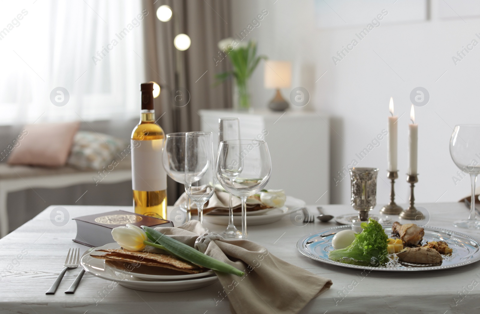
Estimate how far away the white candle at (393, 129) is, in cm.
123.8
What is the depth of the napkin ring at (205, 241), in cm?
81.8
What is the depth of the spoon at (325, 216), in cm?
115.7
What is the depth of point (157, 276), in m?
0.73
